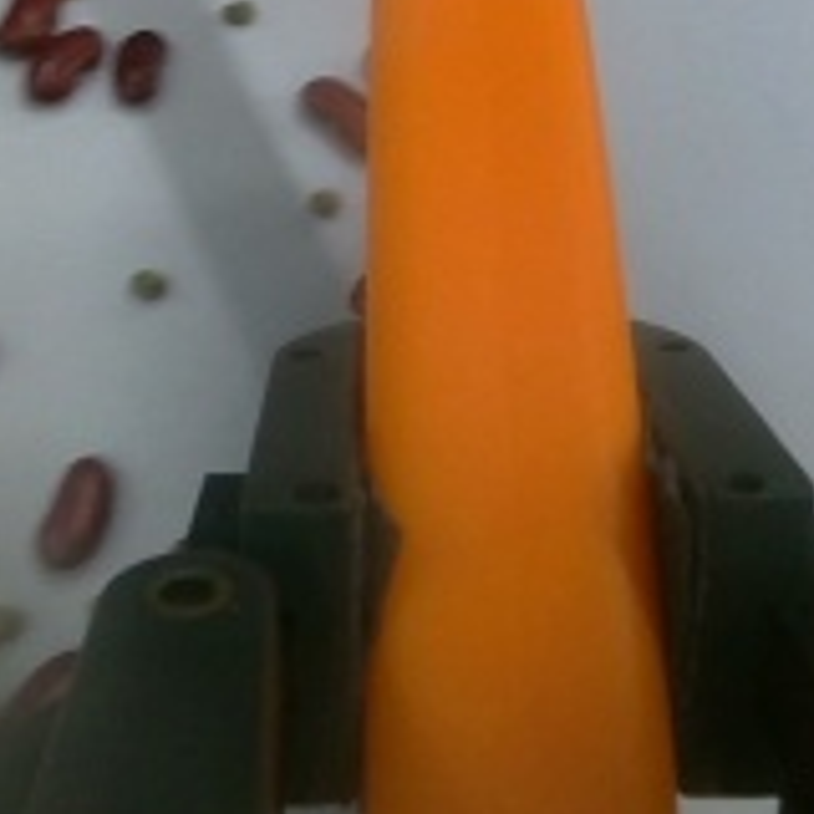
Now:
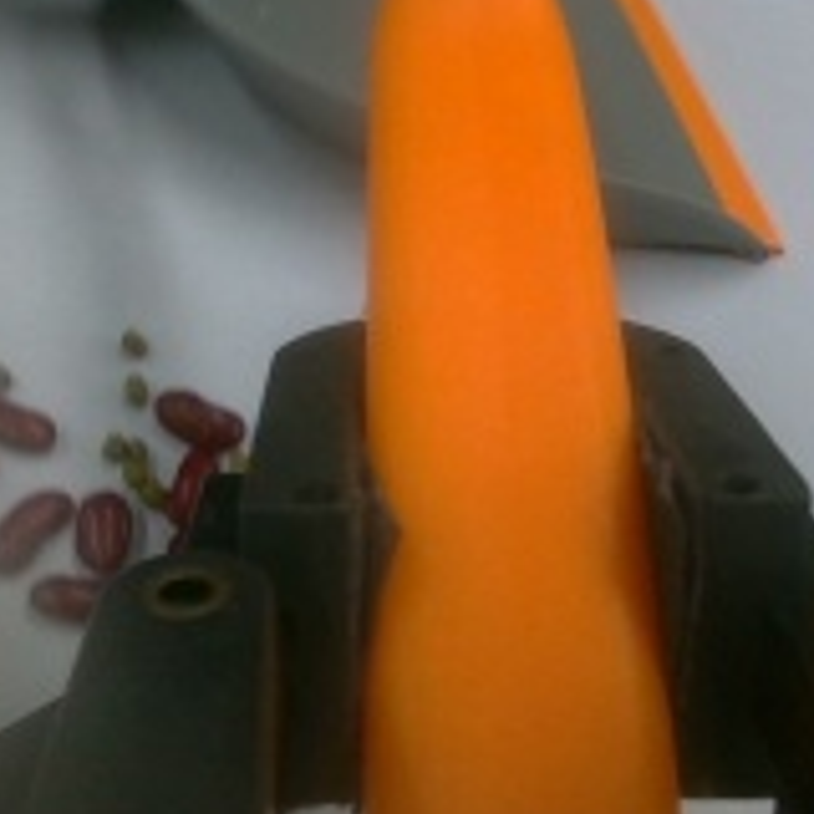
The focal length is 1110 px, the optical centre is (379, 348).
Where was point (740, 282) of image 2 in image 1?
out of view
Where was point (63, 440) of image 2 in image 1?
out of view
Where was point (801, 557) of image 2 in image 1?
on the gripper
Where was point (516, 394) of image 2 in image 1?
moved
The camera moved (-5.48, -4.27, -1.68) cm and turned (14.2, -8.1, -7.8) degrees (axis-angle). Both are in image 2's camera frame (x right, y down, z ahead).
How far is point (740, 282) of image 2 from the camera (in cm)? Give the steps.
In image 1: out of view, so can't triangulate
Depth ≈ 25.7 cm
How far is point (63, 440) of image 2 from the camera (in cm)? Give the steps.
In image 1: out of view, so can't triangulate
Depth ≈ 19.6 cm
